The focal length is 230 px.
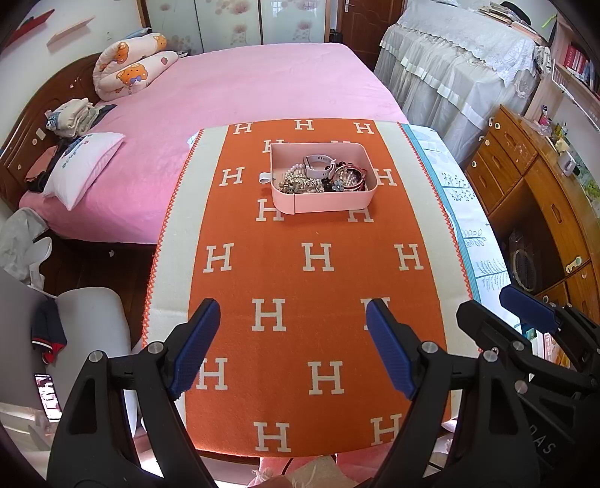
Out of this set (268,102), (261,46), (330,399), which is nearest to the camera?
(330,399)

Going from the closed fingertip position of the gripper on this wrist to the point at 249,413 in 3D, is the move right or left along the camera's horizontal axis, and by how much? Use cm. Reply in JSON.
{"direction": "left", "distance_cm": 5.6}

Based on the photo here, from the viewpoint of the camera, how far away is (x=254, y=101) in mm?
826

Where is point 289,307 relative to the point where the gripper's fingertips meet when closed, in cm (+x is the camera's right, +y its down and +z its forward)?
(-0.6, 6.0, 17.0)

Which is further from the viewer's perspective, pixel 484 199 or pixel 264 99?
pixel 484 199

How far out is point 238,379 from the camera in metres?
0.249

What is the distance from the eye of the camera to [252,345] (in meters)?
0.273

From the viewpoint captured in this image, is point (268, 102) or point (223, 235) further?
point (268, 102)

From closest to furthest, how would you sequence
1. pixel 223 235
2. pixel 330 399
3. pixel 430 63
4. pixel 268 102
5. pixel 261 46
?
pixel 330 399, pixel 223 235, pixel 268 102, pixel 430 63, pixel 261 46

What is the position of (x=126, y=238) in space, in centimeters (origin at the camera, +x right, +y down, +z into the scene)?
(-68.2, 0.9, 75.7)

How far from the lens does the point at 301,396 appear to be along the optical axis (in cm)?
23.7

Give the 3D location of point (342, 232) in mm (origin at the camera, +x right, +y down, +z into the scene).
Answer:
(76, -6, 359)

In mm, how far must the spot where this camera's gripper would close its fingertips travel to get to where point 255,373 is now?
192

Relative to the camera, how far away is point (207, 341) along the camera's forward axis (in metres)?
0.095

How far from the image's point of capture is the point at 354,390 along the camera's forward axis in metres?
0.238

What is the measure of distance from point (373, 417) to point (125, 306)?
1.226 m

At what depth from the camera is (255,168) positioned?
43.6cm

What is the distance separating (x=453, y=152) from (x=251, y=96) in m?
1.207

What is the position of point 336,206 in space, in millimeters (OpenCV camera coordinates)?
(69, -48, 370)

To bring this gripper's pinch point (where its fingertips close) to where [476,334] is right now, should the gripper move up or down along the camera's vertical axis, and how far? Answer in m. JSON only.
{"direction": "down", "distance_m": 0.019}

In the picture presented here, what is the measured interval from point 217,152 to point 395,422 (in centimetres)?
58.6

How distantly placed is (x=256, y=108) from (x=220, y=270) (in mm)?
724

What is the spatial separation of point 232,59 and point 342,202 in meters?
1.540

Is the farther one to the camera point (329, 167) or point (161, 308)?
point (329, 167)

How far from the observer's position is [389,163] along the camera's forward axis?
1.462 ft

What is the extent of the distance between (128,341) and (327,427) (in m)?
0.540

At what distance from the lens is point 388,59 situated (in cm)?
159.6
